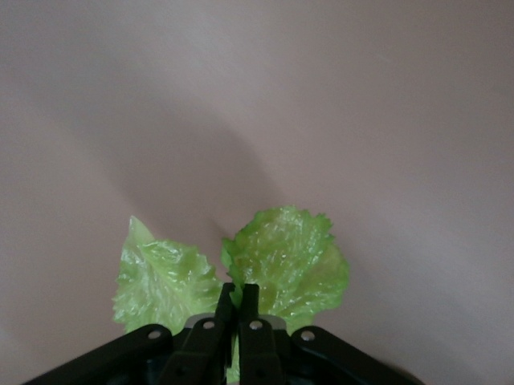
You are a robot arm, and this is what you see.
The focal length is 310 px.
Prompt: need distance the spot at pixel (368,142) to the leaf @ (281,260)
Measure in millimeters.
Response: The distance of the spot at pixel (368,142) from the leaf @ (281,260) is about 176 millimeters.

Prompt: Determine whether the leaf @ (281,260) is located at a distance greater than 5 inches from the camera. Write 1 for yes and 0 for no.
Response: 1

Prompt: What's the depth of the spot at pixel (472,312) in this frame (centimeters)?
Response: The camera is separated from the spot at pixel (472,312) by 31 centimeters.

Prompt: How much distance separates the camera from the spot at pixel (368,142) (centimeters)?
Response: The distance from the camera to the spot at pixel (368,142) is 29 centimeters.

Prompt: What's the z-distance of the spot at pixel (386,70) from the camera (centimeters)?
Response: The spot at pixel (386,70) lies at roughly 28 centimeters from the camera.

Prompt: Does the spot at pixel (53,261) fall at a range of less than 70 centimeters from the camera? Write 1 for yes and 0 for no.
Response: 1

